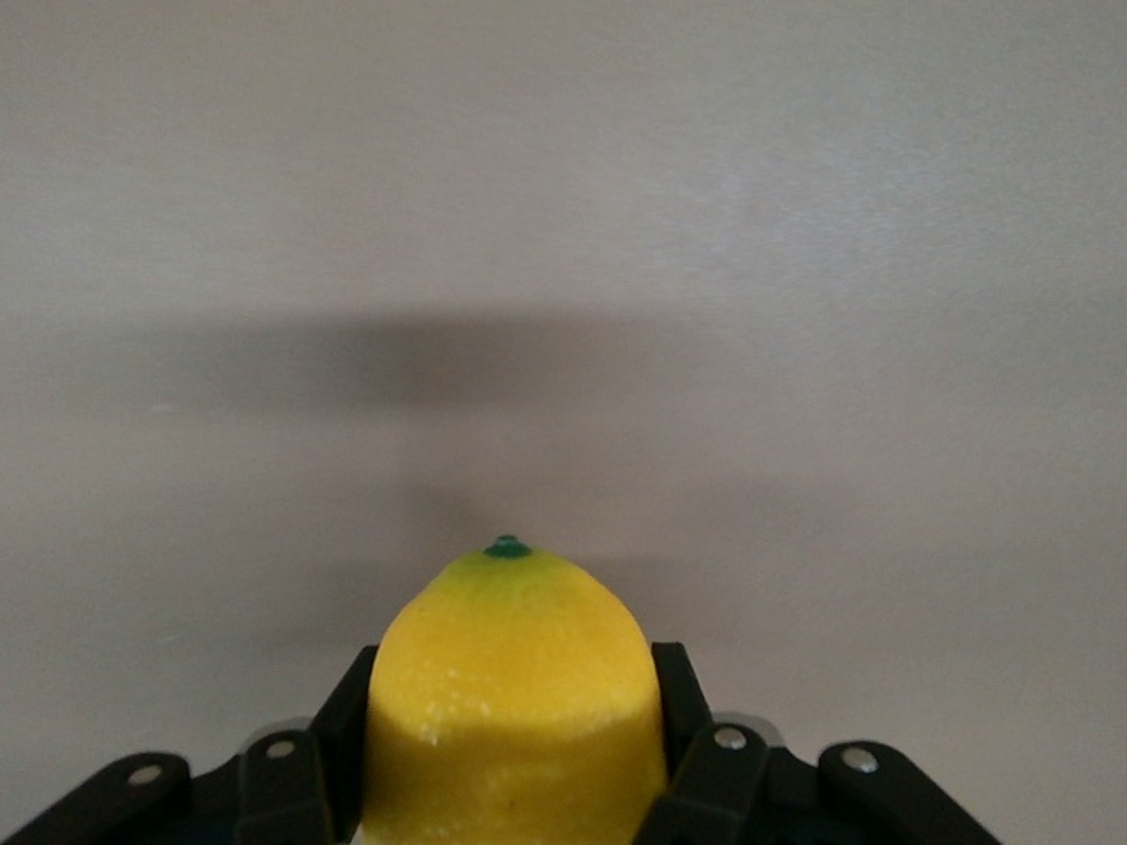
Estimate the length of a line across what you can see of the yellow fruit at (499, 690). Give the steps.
Physical size ~ 5.3 cm
Endpoints: (370, 690), (657, 690)
Size in the image = 657 - 370 = 287 px
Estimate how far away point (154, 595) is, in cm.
23.1
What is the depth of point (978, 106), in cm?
18.4
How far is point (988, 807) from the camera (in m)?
0.229
